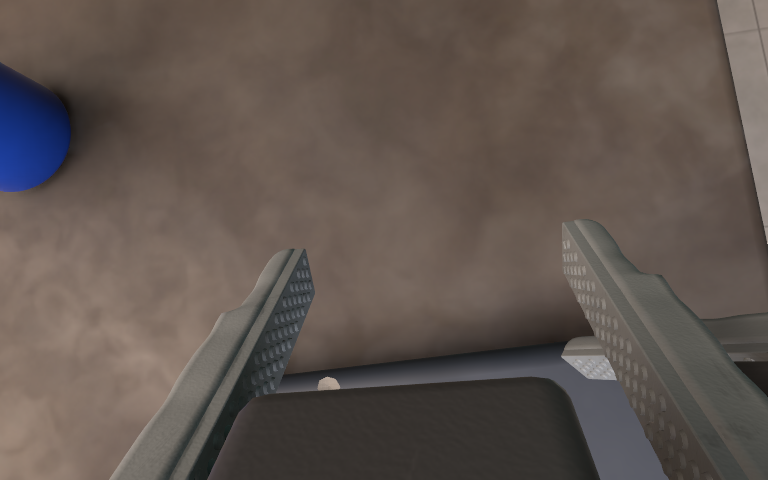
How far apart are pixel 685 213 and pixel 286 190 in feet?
0.744

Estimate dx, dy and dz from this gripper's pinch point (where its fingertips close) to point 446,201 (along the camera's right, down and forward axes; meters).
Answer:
(0.021, -0.028, 0.138)

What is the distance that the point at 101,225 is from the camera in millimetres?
320

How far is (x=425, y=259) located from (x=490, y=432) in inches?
10.29

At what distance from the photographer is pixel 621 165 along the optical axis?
0.301m

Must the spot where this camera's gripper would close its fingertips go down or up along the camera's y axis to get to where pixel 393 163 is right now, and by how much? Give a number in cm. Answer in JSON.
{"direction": "up", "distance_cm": 5.1}

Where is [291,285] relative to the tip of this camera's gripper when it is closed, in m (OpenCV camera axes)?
(-0.042, 0.007, -0.018)

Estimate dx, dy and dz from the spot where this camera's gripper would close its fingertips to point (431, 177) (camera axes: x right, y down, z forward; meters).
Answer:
(0.012, -0.042, 0.140)

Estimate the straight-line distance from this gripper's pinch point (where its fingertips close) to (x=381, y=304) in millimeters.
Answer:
139

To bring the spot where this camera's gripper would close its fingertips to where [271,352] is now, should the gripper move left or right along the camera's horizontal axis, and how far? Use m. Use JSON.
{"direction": "left", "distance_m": 0.043}

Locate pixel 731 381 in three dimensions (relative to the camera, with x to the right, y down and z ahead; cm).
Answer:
(5.8, 2.3, 8.8)

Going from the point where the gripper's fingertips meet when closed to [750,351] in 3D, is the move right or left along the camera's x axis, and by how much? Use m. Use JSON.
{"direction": "right", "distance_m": 0.088}

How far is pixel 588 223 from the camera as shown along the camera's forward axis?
154mm

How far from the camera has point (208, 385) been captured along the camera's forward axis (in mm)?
107

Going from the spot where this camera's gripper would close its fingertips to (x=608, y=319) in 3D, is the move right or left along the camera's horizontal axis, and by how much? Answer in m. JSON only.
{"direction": "right", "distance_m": 0.035}

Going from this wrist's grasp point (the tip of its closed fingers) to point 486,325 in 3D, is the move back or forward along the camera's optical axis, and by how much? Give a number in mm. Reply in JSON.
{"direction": "forward", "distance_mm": 129}

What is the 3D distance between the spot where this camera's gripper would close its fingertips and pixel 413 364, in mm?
119

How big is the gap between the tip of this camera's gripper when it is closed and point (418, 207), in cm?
14.1

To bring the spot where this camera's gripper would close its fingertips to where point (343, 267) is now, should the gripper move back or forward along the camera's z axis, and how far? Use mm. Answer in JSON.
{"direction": "forward", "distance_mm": 139}

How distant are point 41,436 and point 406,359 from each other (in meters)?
0.218
